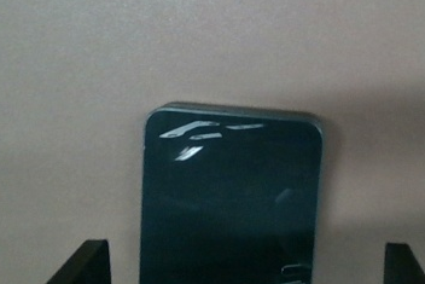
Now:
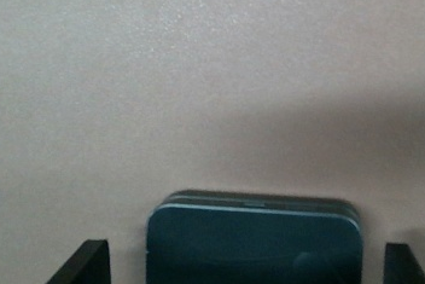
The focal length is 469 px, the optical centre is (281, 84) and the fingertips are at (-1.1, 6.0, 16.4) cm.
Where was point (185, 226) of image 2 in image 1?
[177, 127]
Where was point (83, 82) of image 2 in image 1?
[90, 6]
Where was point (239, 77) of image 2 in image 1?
[227, 8]
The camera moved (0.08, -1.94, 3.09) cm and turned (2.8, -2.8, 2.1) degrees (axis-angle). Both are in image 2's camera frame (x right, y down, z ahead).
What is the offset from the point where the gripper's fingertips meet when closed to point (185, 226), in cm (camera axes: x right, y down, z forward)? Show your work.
Match in image 1: (177, 127)
Lens distortion: small
With the camera's turn undone = (177, 127) rotated by (-2.8, 2.8, -2.1) degrees = (202, 153)
Disparity in y = 153 − 226 = -73 px
Pixels from centre = 153 − 84 = 69 px
Depth = (focal length × move down − pixels from centre × move ahead) ÷ disparity = (469 × (-1.94) − 69 × 3.09) ÷ (-73) = (-909.86 − 213.21) ÷ (-73) = -1123.07 ÷ (-73) = 15.4 cm
Right of the camera = (x − centre x) × depth ÷ focal length = (185 − 281) × 15.4 ÷ 469 = -3.2 cm
Down from the camera = (y − centre y) × depth ÷ focal length = (226 − 84) × 15.4 ÷ 469 = 4.7 cm
Offset = (right, down, depth) − fingertips = (-3.2, 4.7, 15.4) − (-1.1, 6.0, 16.4) = (-2.1, -1.3, -1.0) cm
Would closing now pinch that exact spot? maybe
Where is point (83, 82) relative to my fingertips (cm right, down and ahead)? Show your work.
Match in image 1: (90, 6)
Lens distortion: small
With the camera's turn undone = (90, 6) rotated by (-2.8, 2.8, -2.1) degrees = (115, 37)
Disparity in y = 37 − 82 = -45 px
Pixels from centre = 37 − 84 = -47 px
Depth = (focal length × move down − pixels from centre × move ahead) ÷ disparity = (469 × (-1.94) − (-47) × 3.09) ÷ (-45) = (-909.86 − (-145.23)) ÷ (-45) = -764.63 ÷ (-45) = 17.0 cm
Right of the camera = (x − centre x) × depth ÷ focal length = (83 − 281) × 17.0 ÷ 469 = -7.2 cm
Down from the camera = (y − centre y) × depth ÷ focal length = (82 − 84) × 17.0 ÷ 469 = -0.1 cm
Offset = (right, down, depth) − fingertips = (-7.2, -0.1, 17.0) − (-1.1, 6.0, 16.4) = (-6.1, -6.1, 0.6) cm
Would closing now pinch that exact spot? no
